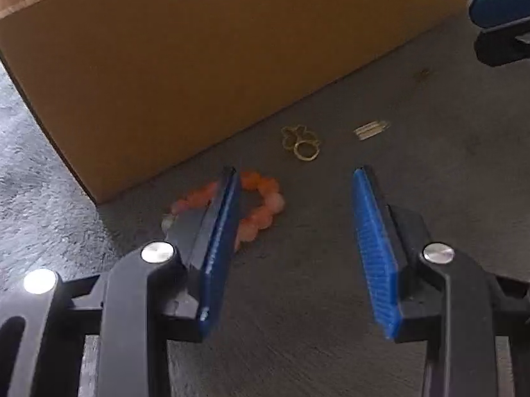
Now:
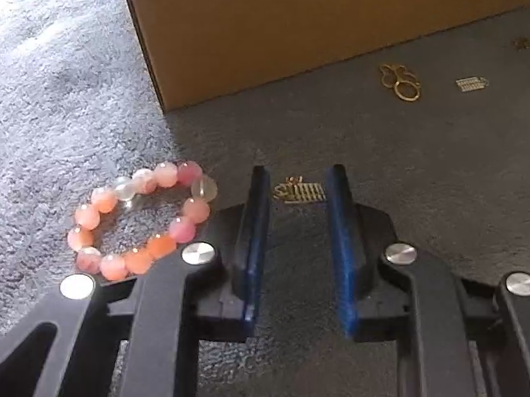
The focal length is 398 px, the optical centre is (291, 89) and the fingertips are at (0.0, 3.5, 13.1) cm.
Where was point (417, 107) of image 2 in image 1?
[318, 164]
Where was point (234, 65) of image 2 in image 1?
[145, 154]
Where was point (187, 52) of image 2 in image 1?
[103, 151]
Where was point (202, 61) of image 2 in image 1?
[116, 156]
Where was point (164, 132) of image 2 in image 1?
[98, 223]
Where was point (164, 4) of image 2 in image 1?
[68, 115]
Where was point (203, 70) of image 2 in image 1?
[119, 164]
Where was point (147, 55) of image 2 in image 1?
[67, 162]
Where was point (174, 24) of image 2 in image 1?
[81, 130]
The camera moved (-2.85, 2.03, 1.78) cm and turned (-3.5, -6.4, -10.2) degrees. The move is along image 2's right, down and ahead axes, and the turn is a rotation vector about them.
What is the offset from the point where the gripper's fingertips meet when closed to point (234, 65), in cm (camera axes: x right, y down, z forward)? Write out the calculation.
In image 1: (145, 154)
Lens distortion: too large to triangulate
Estimated depth ≈ 17.1 cm
Right of the camera = (x - centre x) * depth / focal length = (234 - 291) * 17.1 / 398 = -2.4 cm
Down from the camera = (y - centre y) * depth / focal length = (65 - 89) * 17.1 / 398 = -1.0 cm
Offset = (right, down, depth) - fingertips = (-2.4, -1.0, 17.1) - (0.0, 3.5, 13.1) = (-2.4, -4.5, 4.0) cm
Is that point where the fingertips would close? no
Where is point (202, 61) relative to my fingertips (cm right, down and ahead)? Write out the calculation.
In image 1: (116, 156)
Lens distortion: too large to triangulate
Estimated depth ≈ 16.4 cm
Right of the camera = (x - centre x) * depth / focal length = (202 - 291) * 16.4 / 398 = -3.7 cm
Down from the camera = (y - centre y) * depth / focal length = (61 - 89) * 16.4 / 398 = -1.2 cm
Offset = (right, down, depth) - fingertips = (-3.7, -1.2, 16.4) - (0.0, 3.5, 13.1) = (-3.7, -4.7, 3.3) cm
Is that point where the fingertips would close? no
